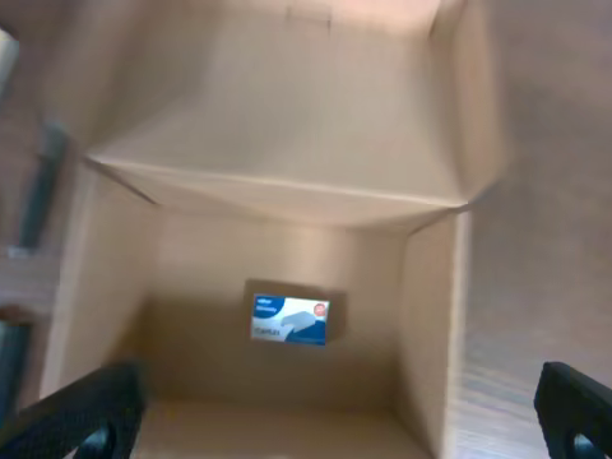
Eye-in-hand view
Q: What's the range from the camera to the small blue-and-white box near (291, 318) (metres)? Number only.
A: 0.294
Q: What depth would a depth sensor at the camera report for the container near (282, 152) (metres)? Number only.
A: 0.231
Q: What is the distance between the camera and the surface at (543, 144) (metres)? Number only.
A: 0.335
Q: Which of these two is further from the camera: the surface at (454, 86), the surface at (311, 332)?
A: surface at (311, 332)
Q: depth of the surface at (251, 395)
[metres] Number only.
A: 0.299
